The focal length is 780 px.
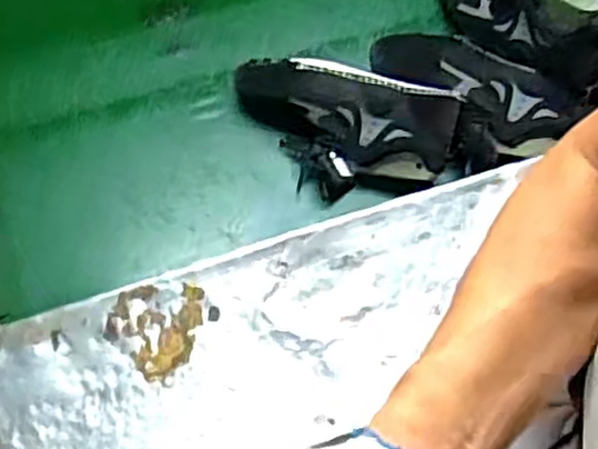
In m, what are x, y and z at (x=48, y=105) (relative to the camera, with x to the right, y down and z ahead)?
(-0.326, -0.155, 1.005)

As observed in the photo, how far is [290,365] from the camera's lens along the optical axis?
2.812 feet

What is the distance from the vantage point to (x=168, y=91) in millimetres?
1027

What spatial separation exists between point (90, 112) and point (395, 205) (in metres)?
0.42

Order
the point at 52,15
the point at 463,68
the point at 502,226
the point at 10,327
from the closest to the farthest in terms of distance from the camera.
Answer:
1. the point at 502,226
2. the point at 10,327
3. the point at 463,68
4. the point at 52,15

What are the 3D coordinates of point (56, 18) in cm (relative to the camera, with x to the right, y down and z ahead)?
(-35.9, -30.5, 113.6)

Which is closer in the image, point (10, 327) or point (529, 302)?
point (529, 302)

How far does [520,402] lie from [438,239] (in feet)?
1.61

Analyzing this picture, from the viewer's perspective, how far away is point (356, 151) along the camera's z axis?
952 millimetres

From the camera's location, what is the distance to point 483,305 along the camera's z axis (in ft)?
1.43

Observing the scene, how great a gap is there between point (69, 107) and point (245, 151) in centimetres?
23.9

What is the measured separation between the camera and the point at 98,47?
3.420 feet

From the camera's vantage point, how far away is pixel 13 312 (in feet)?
2.95

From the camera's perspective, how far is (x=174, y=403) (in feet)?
2.73

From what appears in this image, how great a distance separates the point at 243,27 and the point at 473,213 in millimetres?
411

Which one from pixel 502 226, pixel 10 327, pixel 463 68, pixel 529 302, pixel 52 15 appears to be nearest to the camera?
pixel 529 302

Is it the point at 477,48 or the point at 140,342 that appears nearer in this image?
the point at 140,342

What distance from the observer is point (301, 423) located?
0.83 meters

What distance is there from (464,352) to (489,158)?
0.59m

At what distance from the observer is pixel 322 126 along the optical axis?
95.4 cm

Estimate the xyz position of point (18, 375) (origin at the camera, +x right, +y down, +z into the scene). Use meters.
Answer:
(-0.298, 0.159, 0.833)

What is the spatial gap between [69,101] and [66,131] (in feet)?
0.14

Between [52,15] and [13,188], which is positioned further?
[52,15]
